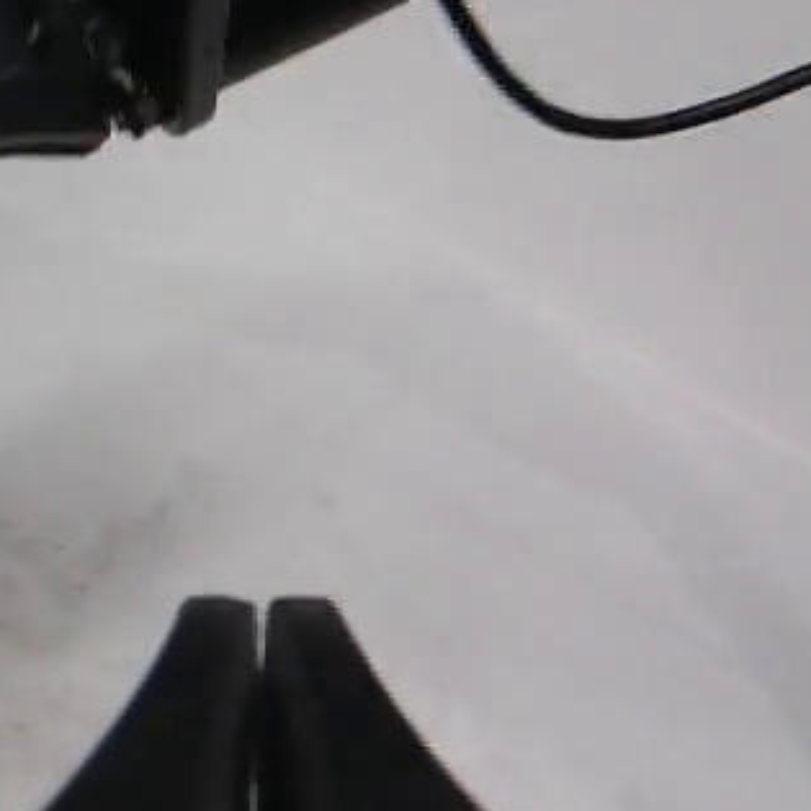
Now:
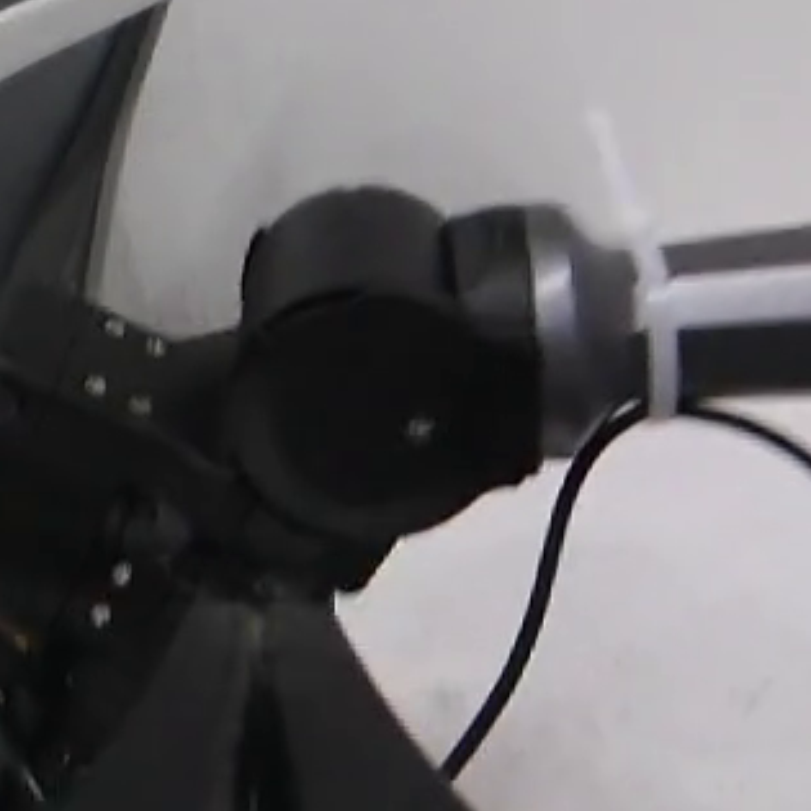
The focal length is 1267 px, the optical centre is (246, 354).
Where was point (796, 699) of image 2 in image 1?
[363, 511]
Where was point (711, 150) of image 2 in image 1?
out of view
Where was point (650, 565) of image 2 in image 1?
[213, 378]
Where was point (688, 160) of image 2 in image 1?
out of view
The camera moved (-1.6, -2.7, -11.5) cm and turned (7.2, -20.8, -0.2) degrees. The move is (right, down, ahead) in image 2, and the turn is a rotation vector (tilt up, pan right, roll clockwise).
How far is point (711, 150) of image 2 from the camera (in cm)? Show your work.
In image 1: out of view, so can't triangulate
Estimated depth ≈ 89.4 cm
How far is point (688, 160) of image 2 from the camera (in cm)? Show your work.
In image 1: out of view, so can't triangulate
Estimated depth ≈ 91.1 cm
